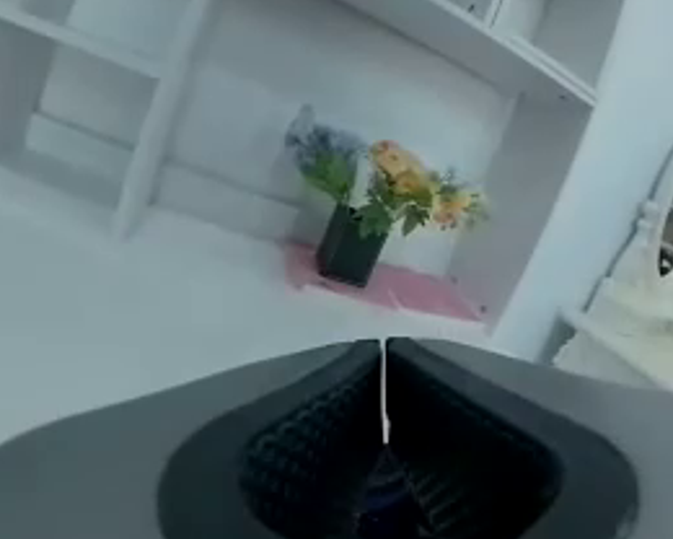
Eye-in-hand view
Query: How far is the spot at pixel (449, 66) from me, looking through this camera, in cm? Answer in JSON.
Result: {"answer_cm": 72.6}
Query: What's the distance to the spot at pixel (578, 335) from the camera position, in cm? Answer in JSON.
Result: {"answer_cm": 113.8}
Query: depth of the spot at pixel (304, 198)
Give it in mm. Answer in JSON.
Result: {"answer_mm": 780}
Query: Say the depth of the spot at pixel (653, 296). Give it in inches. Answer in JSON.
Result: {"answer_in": 48.0}
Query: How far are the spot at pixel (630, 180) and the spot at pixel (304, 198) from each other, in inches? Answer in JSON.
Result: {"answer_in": 41.8}
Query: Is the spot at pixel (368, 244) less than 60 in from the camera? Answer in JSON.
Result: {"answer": true}
